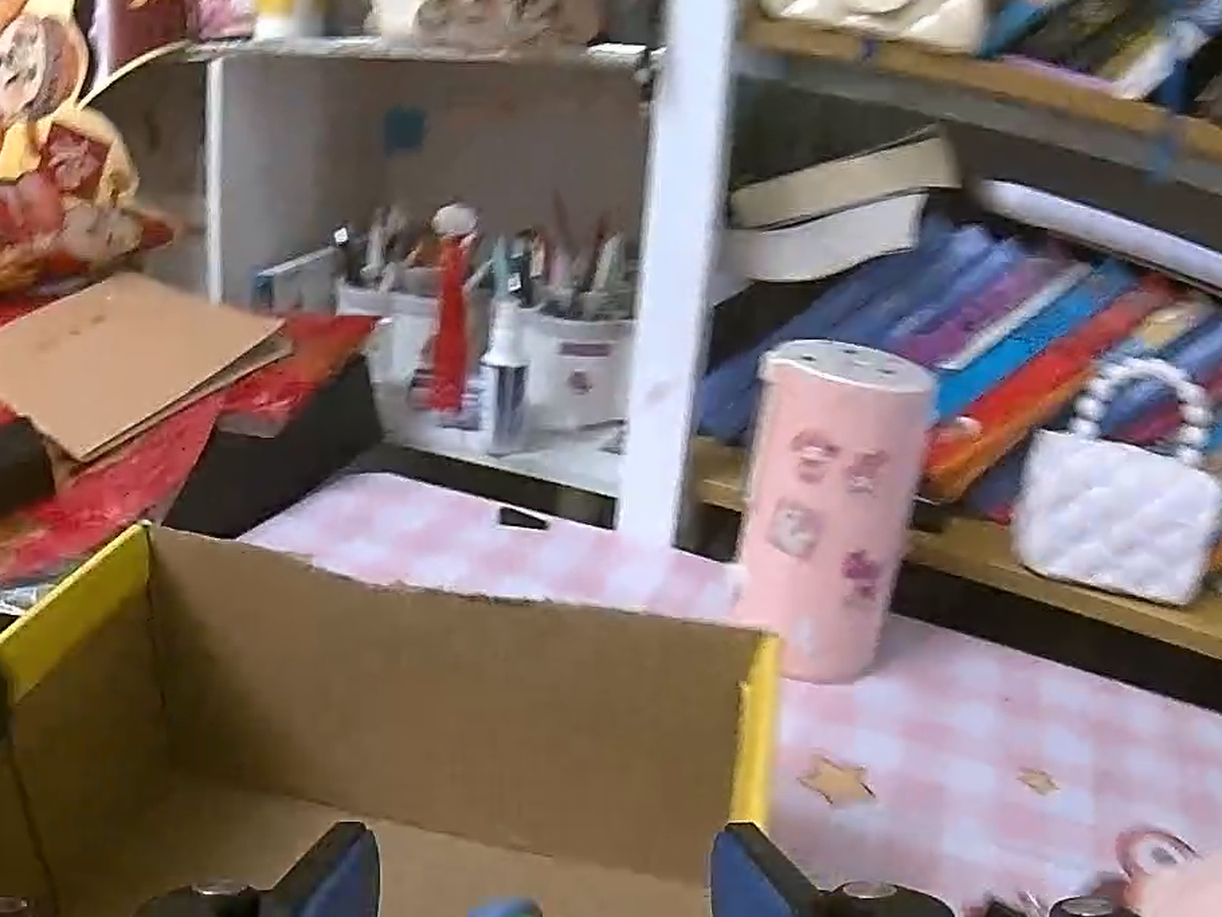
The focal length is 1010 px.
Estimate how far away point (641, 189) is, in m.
0.840
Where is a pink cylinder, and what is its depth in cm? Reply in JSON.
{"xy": [839, 438], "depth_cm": 46.0}
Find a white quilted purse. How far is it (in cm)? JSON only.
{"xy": [1115, 517], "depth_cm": 53.3}
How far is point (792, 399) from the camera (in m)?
0.466
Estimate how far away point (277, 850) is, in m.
0.385
